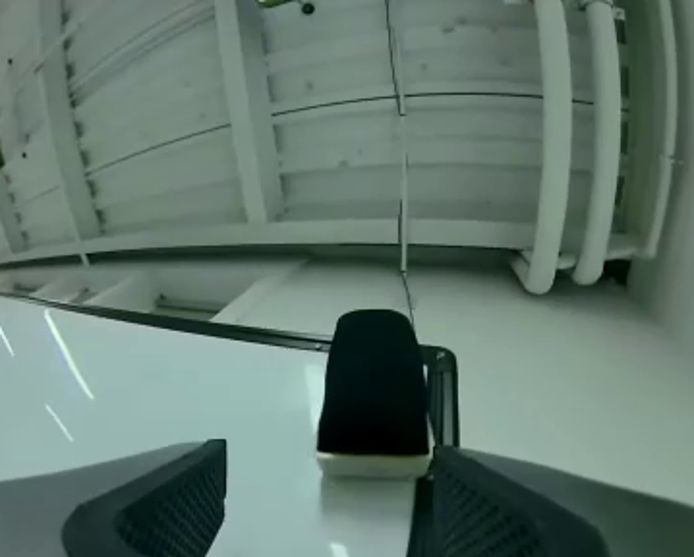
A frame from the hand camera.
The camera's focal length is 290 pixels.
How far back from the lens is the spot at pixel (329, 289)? Around 44.2 inches
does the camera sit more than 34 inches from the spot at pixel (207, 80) Yep
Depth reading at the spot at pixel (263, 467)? Around 5.4 inches
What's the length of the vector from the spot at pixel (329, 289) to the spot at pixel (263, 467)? Around 38.9 inches
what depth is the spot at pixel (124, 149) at Around 62.1 inches
